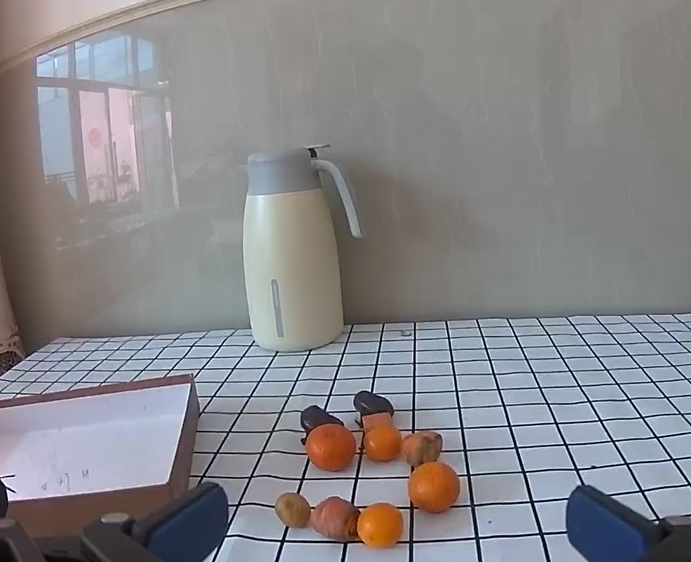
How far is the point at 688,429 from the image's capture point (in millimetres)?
416

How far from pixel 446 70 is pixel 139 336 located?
25.13 inches

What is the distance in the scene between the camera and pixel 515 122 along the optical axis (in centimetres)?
71.8

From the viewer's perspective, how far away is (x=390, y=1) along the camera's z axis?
2.308ft

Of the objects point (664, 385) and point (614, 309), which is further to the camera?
point (614, 309)

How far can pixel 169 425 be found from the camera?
52.5 cm

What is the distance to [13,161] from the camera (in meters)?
0.831

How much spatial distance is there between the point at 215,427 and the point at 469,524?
0.292m

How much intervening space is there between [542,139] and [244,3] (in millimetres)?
499

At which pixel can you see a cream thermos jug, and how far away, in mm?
(291, 255), 680 mm

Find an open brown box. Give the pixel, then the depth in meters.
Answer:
(62,443), 0.495 meters

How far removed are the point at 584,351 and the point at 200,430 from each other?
0.482 metres

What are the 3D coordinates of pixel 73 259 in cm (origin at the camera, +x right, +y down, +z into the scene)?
(-49.0, -5.5, 85.4)

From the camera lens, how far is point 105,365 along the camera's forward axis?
2.370 feet

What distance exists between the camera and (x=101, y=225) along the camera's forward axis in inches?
32.88

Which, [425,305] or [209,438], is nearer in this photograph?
[209,438]

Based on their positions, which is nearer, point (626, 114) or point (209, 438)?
point (209, 438)

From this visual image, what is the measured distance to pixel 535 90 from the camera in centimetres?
70.3

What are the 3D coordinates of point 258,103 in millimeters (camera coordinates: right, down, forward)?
(-135, -272, 761)
